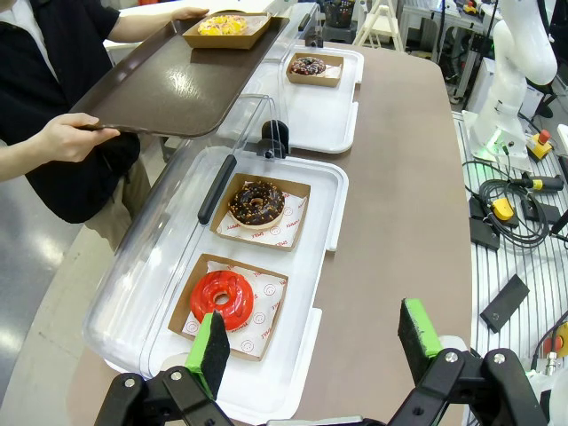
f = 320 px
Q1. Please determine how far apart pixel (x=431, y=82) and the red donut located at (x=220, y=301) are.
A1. 32.6 inches

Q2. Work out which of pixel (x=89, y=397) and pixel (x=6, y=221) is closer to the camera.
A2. Pixel (x=89, y=397)

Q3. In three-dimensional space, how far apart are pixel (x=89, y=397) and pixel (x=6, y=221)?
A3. 83.4 inches

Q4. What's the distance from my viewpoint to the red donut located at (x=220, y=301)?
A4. 17.7 inches

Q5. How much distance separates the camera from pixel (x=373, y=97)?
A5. 30.0 inches

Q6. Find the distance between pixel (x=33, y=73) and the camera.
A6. 17.6 inches

